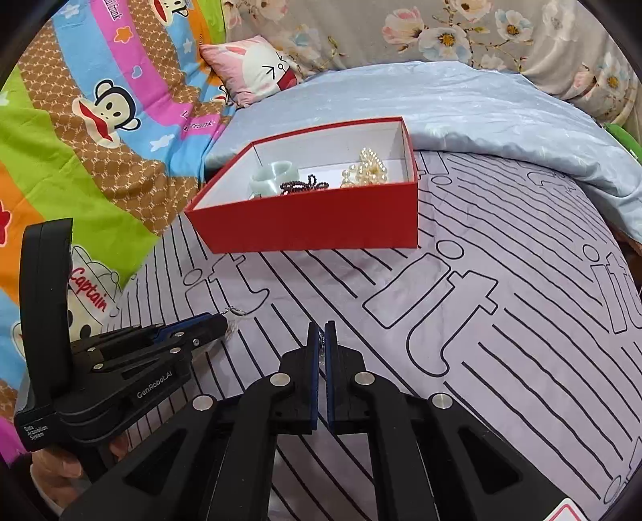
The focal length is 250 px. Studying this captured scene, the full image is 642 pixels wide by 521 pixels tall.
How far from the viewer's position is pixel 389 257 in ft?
0.682

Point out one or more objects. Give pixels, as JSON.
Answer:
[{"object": "bangle", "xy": [274, 177]}]

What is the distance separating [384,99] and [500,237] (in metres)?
0.436

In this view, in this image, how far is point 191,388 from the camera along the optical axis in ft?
0.562

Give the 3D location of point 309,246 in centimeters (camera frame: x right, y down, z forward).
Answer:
(-1.2, -2.2, 23.3)

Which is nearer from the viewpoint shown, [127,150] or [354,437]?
[354,437]

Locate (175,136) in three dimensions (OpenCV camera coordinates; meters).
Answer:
(-0.350, -0.318, 0.456)

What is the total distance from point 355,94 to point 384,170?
424 mm

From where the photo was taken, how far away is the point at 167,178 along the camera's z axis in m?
0.441

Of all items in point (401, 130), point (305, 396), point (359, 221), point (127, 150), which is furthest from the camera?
point (127, 150)

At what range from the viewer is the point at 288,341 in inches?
7.18

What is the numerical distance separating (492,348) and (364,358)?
9.2cm

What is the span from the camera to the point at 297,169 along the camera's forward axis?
0.337 m

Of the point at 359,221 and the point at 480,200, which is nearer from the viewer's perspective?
the point at 359,221

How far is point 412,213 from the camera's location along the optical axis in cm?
18.0

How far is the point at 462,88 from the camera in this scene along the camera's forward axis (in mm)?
473

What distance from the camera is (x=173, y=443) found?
0.158 feet

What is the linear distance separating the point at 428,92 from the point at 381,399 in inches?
26.06
